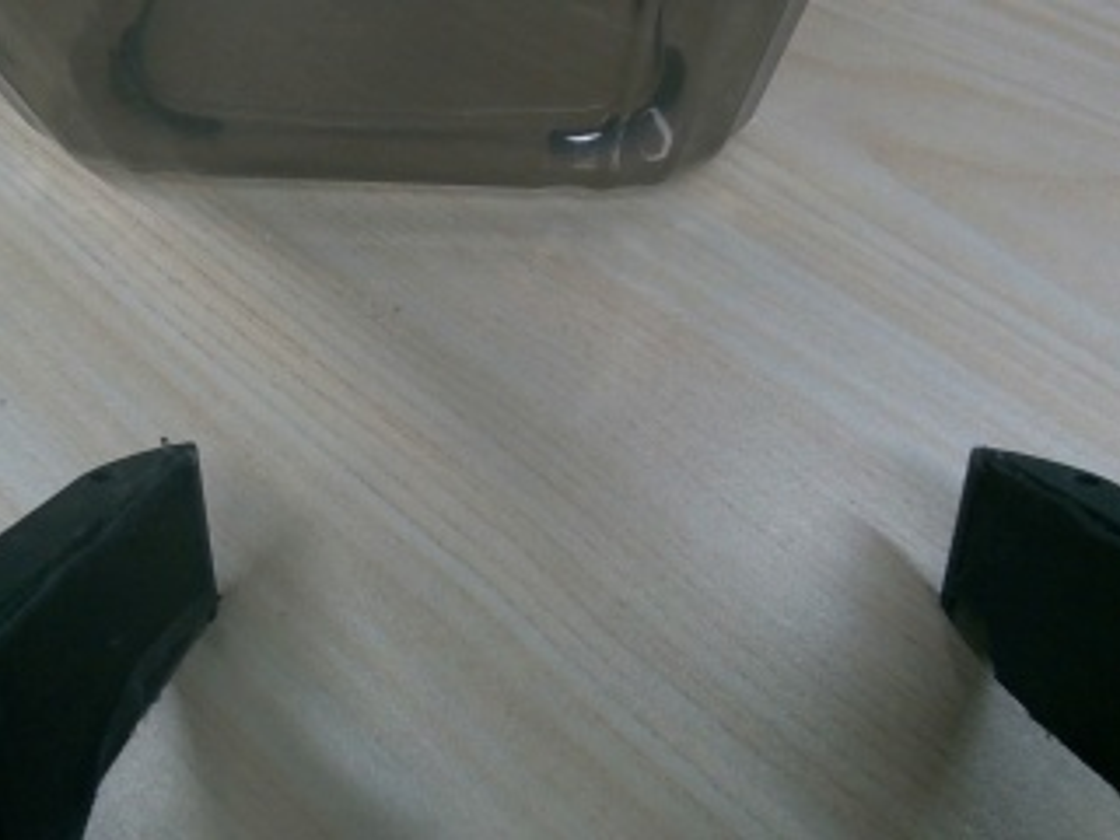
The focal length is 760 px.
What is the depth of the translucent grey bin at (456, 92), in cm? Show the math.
Real size ≈ 13.8 cm
Edges: (8, 92), (761, 92)
Size in the image = 761 - 8 = 753 px
Distance = focal length × real size / size in the image = 760 × 13.8 / 753 = 13.9 cm
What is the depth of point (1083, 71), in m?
0.143
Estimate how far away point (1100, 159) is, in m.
0.133
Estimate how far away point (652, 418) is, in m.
0.110
